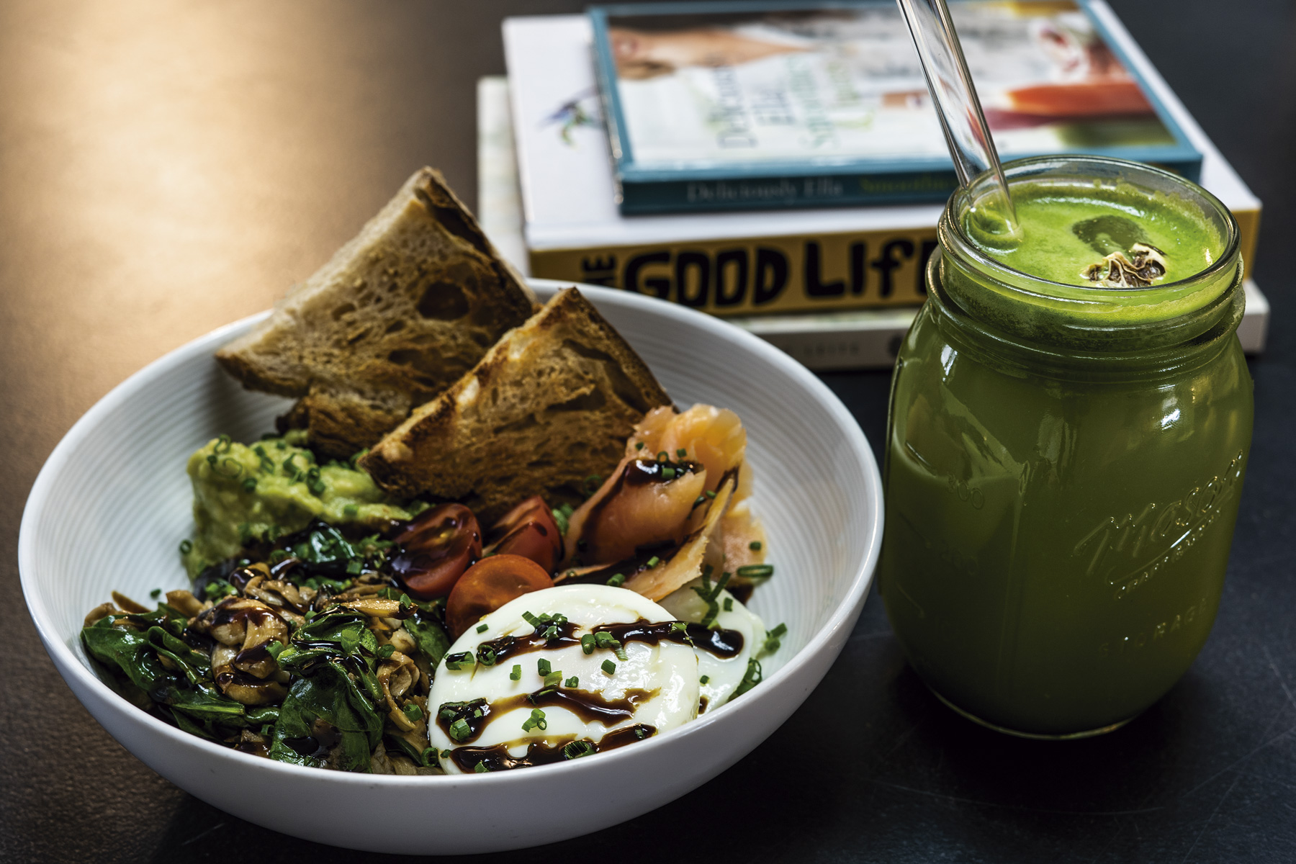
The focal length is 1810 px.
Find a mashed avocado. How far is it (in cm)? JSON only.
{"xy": [275, 495], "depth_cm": 46.3}
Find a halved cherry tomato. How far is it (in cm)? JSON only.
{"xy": [492, 588], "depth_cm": 42.6}
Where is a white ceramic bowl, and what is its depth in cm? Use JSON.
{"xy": [148, 513], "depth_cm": 47.6}
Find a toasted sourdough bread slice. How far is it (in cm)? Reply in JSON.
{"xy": [385, 319], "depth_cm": 50.0}
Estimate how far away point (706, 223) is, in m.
0.57
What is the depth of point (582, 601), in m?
0.42
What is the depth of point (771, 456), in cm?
49.3
